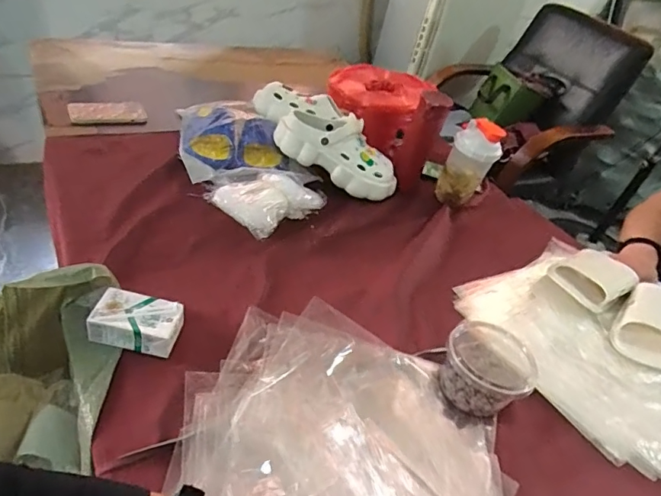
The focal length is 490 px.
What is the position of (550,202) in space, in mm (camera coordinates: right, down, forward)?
(1020, -212, 2350)

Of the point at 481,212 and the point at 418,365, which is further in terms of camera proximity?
the point at 481,212

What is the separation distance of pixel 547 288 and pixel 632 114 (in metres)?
1.29

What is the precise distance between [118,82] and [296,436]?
3.284ft

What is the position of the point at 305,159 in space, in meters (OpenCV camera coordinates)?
(-0.051, -0.174, 0.959)

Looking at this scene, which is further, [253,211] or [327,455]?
[253,211]

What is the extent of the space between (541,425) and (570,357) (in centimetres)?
13.4

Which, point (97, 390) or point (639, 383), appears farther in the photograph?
point (639, 383)

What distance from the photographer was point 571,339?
78.8 centimetres

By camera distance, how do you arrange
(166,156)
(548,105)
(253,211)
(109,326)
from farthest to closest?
(548,105) → (166,156) → (253,211) → (109,326)

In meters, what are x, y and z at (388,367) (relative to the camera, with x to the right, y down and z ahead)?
(0.078, 0.163, 0.673)

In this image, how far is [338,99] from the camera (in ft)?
3.71

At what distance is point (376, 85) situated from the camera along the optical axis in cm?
119.2

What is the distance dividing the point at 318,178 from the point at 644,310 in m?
0.62

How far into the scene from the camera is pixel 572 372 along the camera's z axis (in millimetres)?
730

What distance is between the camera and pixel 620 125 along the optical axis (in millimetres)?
1833

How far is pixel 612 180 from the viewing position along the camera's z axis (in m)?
2.19

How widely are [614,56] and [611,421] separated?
1356mm

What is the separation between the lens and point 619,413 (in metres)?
0.69

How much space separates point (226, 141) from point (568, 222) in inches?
71.31

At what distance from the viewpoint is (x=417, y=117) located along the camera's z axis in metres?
0.96

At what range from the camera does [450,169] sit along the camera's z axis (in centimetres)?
102.3

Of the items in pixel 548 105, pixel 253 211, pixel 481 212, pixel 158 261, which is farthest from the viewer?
pixel 548 105
